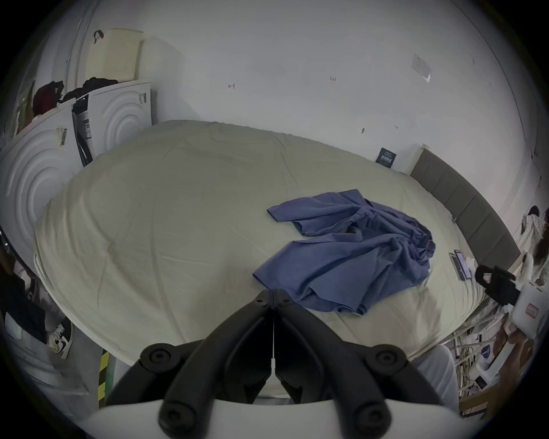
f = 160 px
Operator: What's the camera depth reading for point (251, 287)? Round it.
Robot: Roughly 23 centimetres from the viewpoint.
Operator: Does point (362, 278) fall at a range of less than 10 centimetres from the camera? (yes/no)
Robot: no
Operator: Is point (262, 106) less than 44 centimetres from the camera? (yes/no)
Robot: no
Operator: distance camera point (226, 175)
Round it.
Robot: I'd say 42 centimetres.
